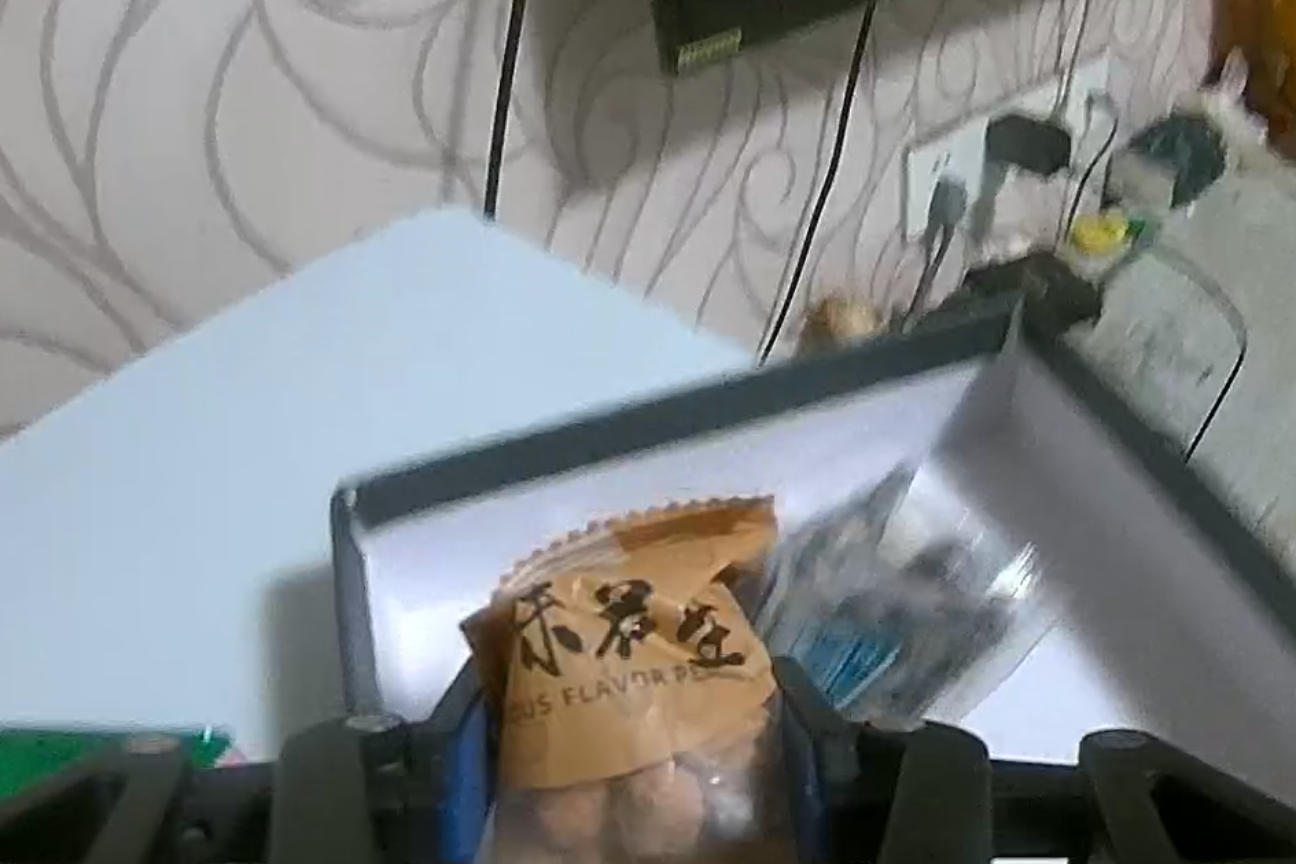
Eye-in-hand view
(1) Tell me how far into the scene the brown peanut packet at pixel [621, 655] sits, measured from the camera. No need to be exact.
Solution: about 12 centimeters
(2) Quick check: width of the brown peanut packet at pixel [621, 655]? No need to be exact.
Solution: about 3 centimeters
